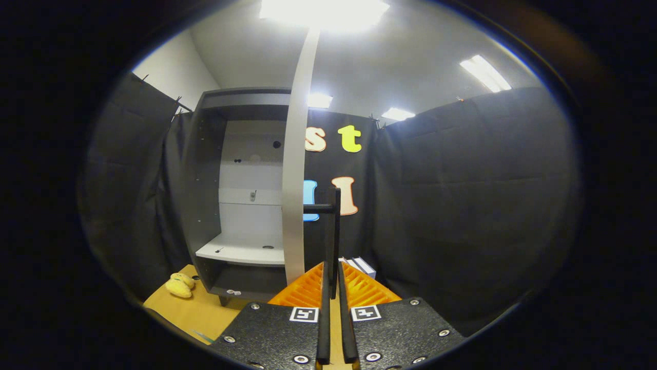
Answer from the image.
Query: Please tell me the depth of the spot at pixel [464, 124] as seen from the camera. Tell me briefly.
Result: Looks like 55.8 centimetres.
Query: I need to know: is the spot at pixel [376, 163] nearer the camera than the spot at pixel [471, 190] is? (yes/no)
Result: no
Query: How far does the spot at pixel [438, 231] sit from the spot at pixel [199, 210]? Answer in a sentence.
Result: The distance is about 106.4 centimetres.
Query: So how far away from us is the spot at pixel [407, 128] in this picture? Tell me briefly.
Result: 94.7 centimetres, roughly.
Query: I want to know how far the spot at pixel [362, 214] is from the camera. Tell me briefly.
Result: About 117.6 centimetres.
